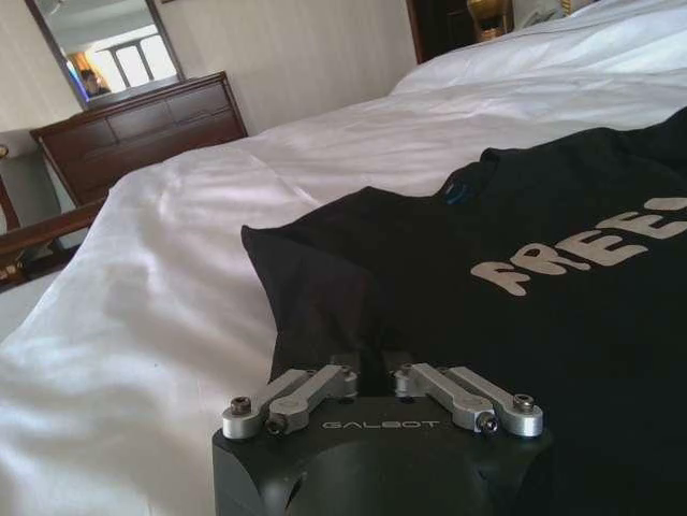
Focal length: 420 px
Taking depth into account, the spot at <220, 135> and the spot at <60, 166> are ninety-three centimetres apart.
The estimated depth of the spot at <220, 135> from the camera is two hundred seventy centimetres.
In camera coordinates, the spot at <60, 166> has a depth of two hundred forty-five centimetres.
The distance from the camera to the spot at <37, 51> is two hundred sixty centimetres.
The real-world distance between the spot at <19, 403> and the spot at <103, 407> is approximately nine centimetres.
